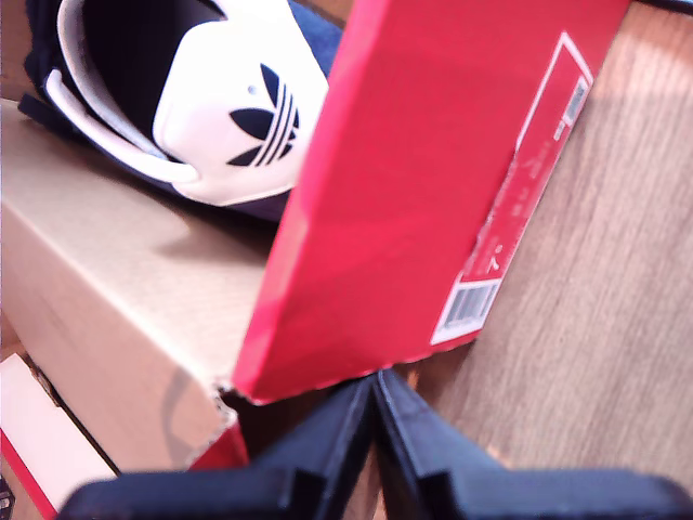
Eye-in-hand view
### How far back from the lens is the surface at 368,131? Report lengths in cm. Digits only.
7.6

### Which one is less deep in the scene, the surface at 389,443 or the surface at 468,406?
surface at 389,443

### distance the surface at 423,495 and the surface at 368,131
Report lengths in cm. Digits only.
5.5

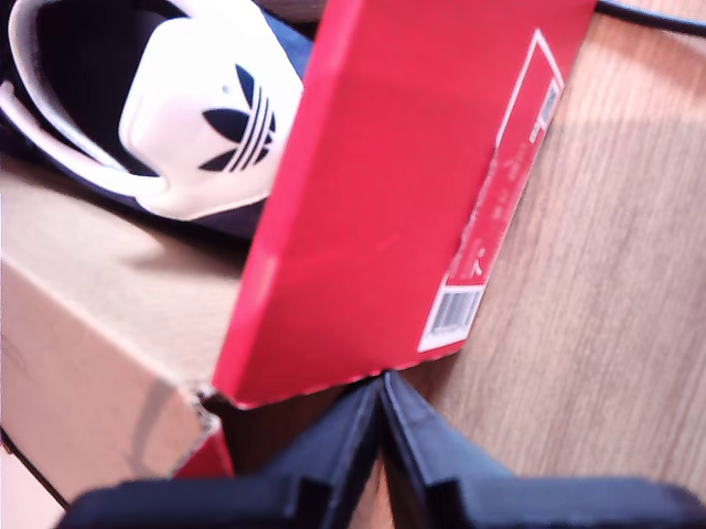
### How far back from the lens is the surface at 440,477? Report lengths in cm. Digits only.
7.8

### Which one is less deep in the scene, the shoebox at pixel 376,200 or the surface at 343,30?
surface at 343,30

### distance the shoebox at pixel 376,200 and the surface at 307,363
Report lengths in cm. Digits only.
3.3

